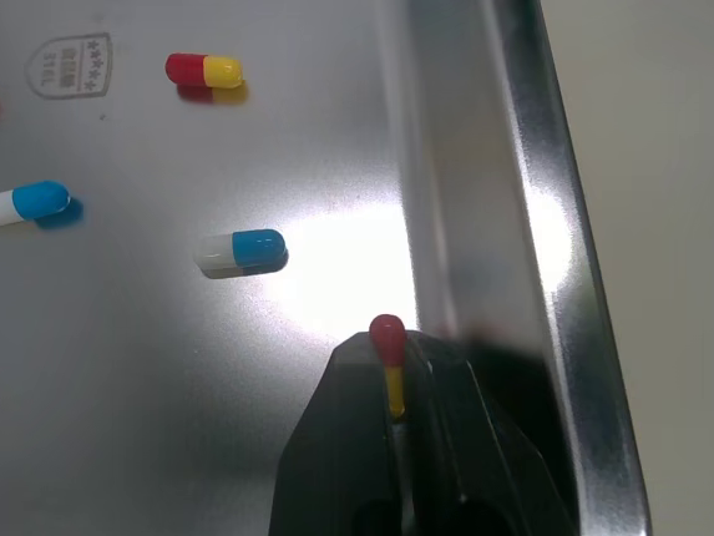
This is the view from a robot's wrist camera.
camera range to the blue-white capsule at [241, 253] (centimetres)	11
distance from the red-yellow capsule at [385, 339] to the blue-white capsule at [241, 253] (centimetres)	4
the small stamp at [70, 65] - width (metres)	0.02
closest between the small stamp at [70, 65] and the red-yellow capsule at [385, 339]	red-yellow capsule
